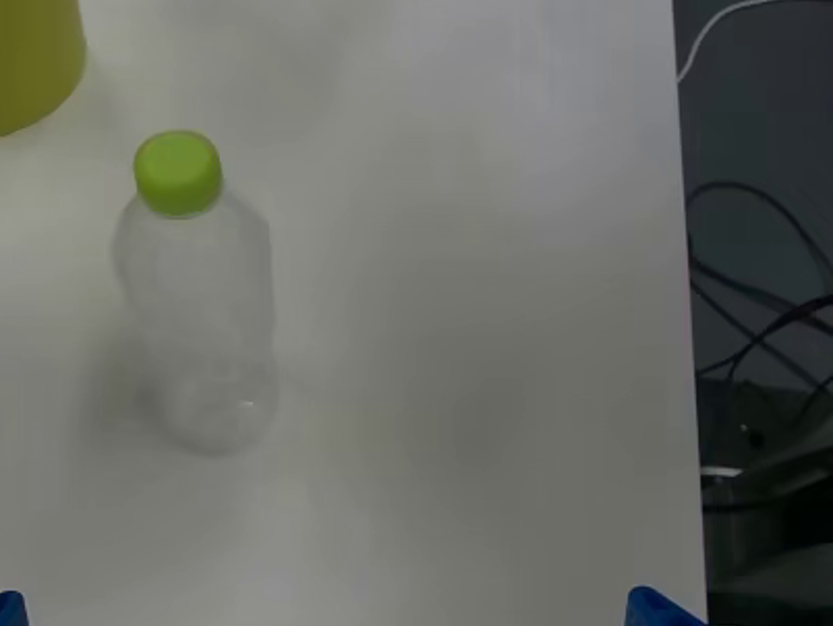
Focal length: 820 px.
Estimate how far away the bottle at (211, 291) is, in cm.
35.1
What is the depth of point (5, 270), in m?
0.51
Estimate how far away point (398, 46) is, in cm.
61.9
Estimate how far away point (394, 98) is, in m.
0.59
